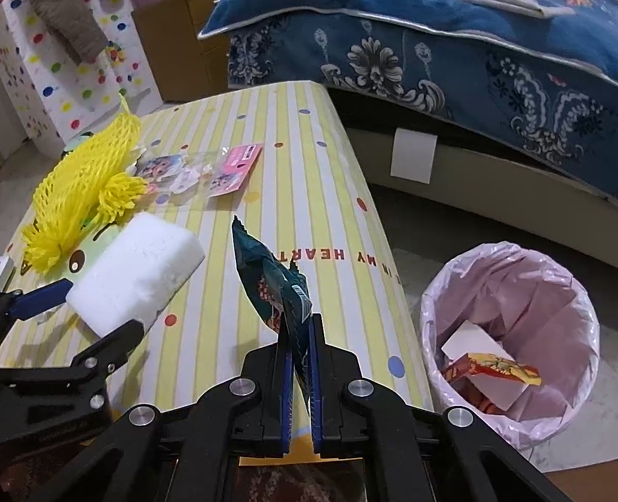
Depth to point column 51, row 347, please. Give it in centimetres. Roughly is fine. Reply in plain English. Along the camera's viewing axis, point column 51, row 347 is 20 centimeters out.
the depth at point column 202, row 258? Give it in centimetres. Roughly is fine. Reply in plain English. The depth of point column 202, row 258 is 24 centimeters.
Depth to point column 221, row 196, please. Give it in centimetres. Roughly is fine. Reply in plain English. Along the camera's viewing axis, point column 221, row 196 is 29 centimeters out.
From this vantage point, how far off is point column 351, row 124? Give it in centimetres. Roughly is fine. Reply in plain English. The camera depth at point column 351, row 124 is 61 centimeters.
